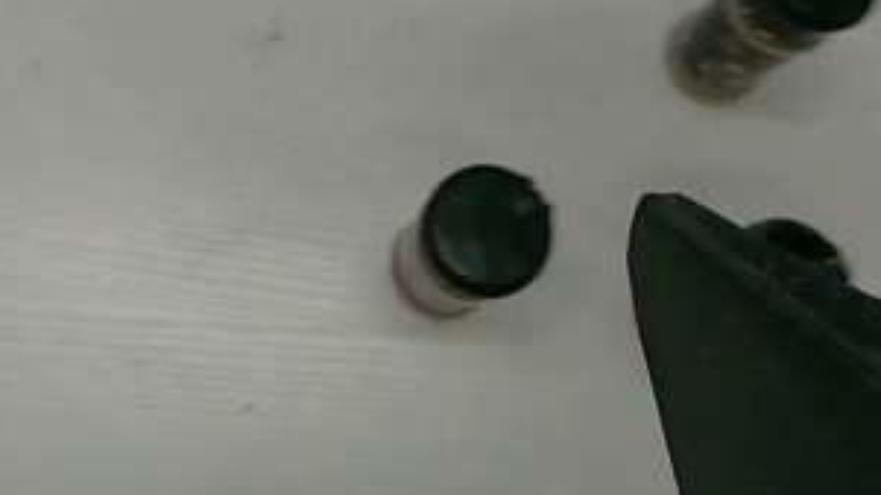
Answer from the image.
need width of the cap near (484, 224)
Round it. Answer in a sentence.
=> The real-world width of the cap near (484, 224) is close to 4 centimetres.
Need depth of the cap near (484, 224) from the camera. Round it. Answer in a sentence.
=> The z-distance from the camera to the cap near (484, 224) is 35 centimetres.
